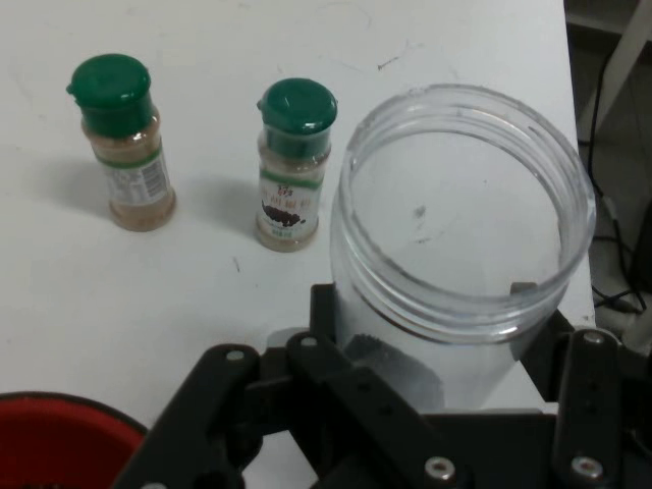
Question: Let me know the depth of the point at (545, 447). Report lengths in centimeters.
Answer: 10.8 cm, roughly.

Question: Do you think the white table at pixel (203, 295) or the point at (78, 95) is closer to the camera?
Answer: The nearer one is the point at (78, 95).

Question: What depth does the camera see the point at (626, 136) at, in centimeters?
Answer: It's 122.9 cm away.

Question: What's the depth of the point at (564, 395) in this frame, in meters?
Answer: 0.118 m.

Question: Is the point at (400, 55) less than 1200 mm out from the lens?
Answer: yes

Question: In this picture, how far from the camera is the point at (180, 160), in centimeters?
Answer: Depth: 39.9 cm.

